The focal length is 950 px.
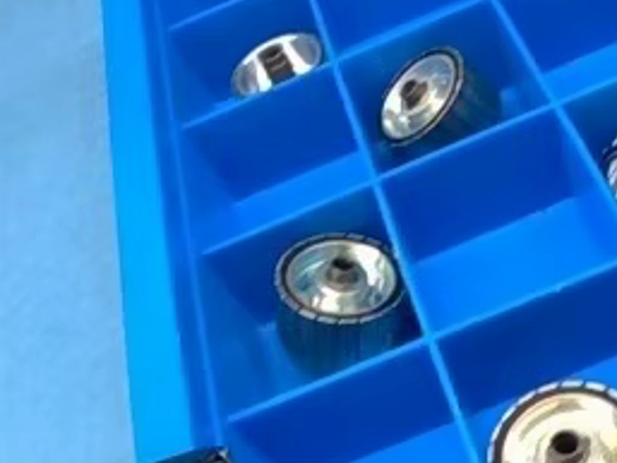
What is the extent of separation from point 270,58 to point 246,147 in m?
0.03

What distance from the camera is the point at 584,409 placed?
7.70 inches

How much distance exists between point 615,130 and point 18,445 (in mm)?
195

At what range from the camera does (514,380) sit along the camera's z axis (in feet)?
0.73

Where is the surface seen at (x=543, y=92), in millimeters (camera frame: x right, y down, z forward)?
(63, -37, 251)

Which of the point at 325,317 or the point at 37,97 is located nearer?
the point at 325,317

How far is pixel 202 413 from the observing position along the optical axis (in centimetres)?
20.2

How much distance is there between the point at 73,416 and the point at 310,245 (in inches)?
3.69

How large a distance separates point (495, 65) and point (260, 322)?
0.10 metres

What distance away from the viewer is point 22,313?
12.69 inches

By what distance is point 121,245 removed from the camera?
0.781ft

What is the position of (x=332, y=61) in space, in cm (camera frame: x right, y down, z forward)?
(0.8, -4.9, 28.3)

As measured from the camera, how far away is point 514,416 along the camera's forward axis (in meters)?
0.20

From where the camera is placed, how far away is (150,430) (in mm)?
197

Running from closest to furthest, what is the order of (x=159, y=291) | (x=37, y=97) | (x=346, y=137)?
(x=159, y=291) < (x=346, y=137) < (x=37, y=97)

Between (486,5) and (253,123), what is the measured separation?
7.7 centimetres

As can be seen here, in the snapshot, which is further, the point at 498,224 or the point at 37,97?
the point at 37,97

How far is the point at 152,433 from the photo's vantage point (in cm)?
19.6

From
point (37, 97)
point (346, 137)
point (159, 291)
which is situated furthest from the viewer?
point (37, 97)

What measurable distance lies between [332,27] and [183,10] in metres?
0.06

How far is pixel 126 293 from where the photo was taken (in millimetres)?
226

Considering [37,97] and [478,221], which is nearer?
[478,221]

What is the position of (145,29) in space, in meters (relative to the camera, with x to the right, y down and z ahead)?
(-0.048, -0.060, 0.298)
